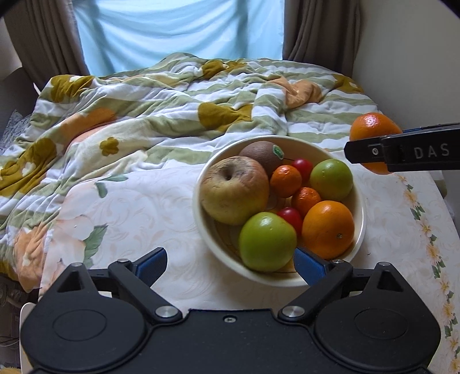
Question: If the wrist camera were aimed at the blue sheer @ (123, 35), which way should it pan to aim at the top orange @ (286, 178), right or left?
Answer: right

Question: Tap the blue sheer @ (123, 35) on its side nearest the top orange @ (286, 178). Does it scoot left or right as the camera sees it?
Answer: left

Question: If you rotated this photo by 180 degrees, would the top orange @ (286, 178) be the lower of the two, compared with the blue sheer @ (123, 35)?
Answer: no

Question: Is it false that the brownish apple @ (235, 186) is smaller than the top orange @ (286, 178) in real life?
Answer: yes

